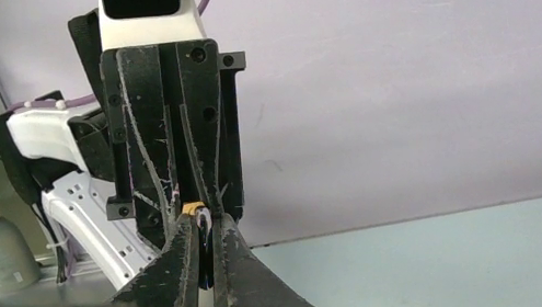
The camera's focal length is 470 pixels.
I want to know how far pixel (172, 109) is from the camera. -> Pixel (172, 109) sits about 22.9 centimeters away.
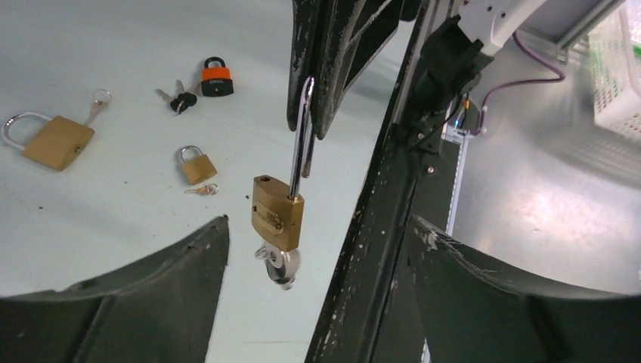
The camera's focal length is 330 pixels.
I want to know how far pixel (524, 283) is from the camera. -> Pixel (524, 283) sits about 7.1 centimeters away.
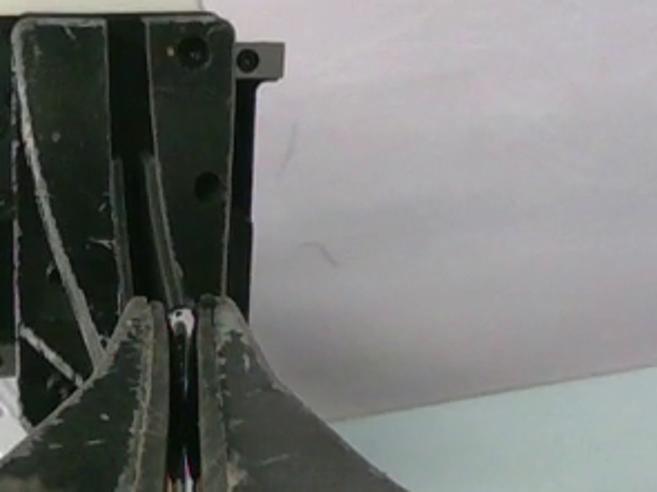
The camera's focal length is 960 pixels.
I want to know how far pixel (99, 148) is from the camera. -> Pixel (99, 148) sits about 20.7 centimeters away.
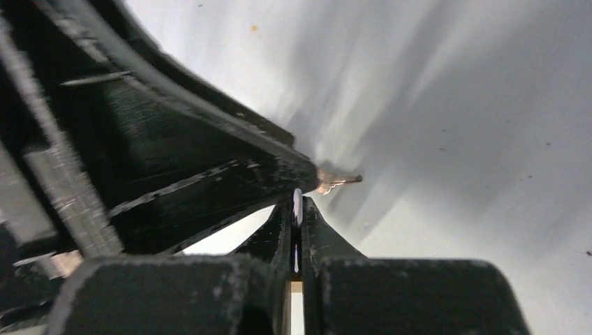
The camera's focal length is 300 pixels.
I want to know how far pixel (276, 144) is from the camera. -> Pixel (276, 144) sits about 11.9 centimeters away.
